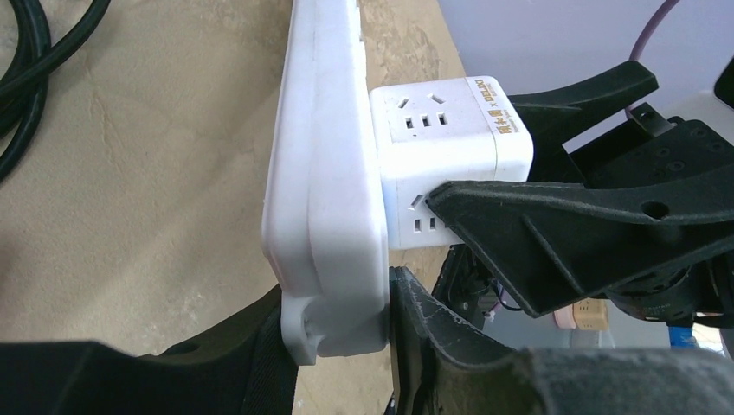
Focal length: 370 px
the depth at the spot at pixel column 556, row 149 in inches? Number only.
8.1

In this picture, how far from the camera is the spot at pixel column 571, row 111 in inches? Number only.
7.4

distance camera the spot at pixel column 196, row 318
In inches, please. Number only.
8.5

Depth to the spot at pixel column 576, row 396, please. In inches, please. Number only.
1.2

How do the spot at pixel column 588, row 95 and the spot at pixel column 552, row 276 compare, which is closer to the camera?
spot at pixel column 552, row 276

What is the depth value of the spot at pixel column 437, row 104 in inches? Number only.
5.9

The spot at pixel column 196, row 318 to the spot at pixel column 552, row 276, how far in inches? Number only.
7.5

